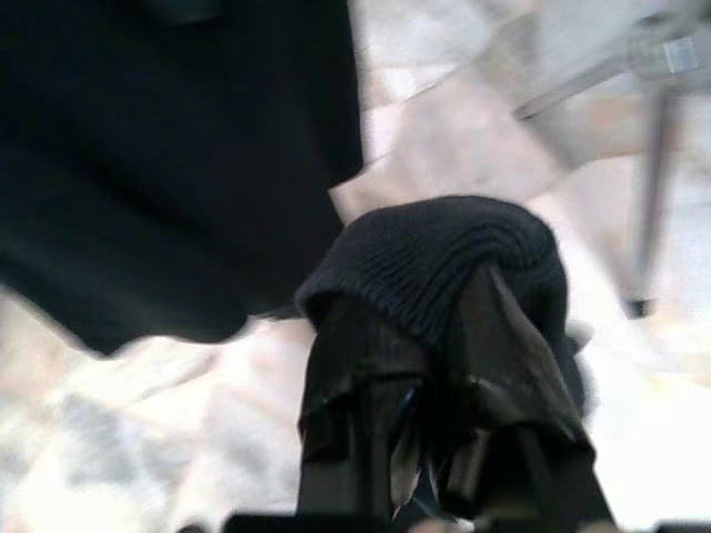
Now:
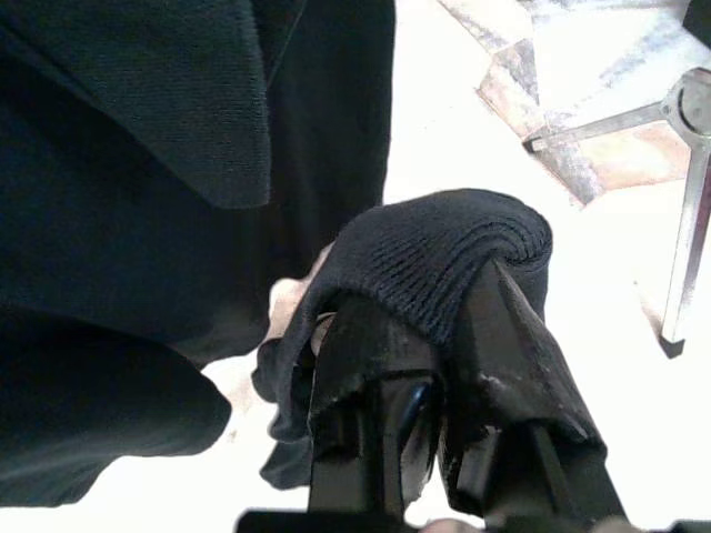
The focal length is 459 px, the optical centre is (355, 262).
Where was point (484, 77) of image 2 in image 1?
[484, 49]
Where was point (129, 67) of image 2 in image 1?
out of view
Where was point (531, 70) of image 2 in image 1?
[531, 42]
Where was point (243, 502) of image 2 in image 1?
[217, 421]
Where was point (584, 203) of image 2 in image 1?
[568, 170]
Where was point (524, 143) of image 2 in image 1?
[515, 112]
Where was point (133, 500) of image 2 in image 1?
[124, 411]
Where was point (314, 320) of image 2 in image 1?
on the gripper
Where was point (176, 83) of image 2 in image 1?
out of view
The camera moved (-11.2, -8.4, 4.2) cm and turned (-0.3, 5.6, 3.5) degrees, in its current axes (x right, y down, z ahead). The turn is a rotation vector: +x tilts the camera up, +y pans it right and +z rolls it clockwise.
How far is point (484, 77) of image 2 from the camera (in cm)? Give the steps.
Match in image 1: (484, 49)
Lens distortion: small
Corrected for the turn = (484, 49) rotated by (0.3, -5.6, -3.5) degrees = (424, 45)
Shift in x = 424 - 484 = -60 px
Pixels from centre = 424 - 355 = 69 px
Depth = (focal length · move right - pixels from centre · move ahead) / shift = (459 · (-11.2) - 69 · 4.2) / (-60) = (-5140.8 - 289.8) / (-60) = -5430.6 / (-60) = 90.5 cm
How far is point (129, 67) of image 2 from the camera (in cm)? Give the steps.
Match in image 1: out of view, so can't triangulate
Estimated depth ≈ 9.1 cm
